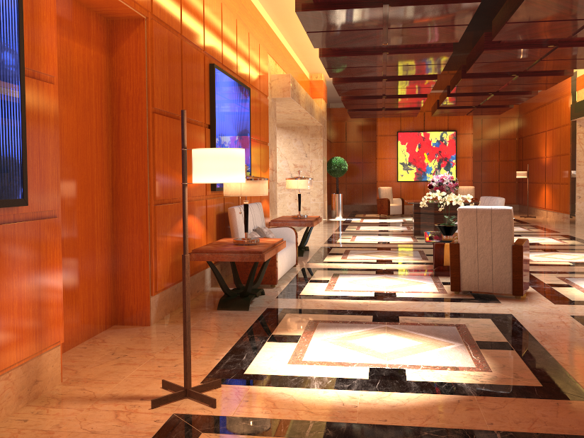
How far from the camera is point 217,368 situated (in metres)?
4.21

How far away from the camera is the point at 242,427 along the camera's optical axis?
10.5ft

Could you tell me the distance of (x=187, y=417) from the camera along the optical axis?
11.0ft

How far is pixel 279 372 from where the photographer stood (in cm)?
411

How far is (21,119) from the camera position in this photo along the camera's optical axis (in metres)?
3.28

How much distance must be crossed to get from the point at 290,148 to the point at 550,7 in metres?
10.5

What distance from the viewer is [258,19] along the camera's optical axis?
10.1 meters

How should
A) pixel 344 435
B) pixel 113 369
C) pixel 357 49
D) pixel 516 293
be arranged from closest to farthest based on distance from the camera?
pixel 344 435 < pixel 113 369 < pixel 516 293 < pixel 357 49

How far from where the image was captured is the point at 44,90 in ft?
11.8

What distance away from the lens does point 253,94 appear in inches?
376

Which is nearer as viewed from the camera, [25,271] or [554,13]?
[25,271]

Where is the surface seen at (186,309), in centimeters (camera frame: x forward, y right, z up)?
(360, -61, -52)

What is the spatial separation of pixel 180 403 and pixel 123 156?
254cm

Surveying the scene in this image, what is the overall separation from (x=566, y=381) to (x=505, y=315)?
1870 mm

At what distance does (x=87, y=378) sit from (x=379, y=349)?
205 centimetres

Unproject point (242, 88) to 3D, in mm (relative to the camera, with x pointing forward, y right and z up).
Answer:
(8545, -679, 1795)

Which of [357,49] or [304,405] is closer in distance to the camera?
[304,405]

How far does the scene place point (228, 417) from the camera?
335cm

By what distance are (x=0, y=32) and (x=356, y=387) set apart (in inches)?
110

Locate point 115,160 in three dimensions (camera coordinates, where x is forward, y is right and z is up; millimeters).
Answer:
(5373, -1527, 507)

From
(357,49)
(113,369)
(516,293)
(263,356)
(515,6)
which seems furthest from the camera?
(357,49)

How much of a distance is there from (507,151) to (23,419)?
22.4m

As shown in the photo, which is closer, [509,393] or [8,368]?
[8,368]
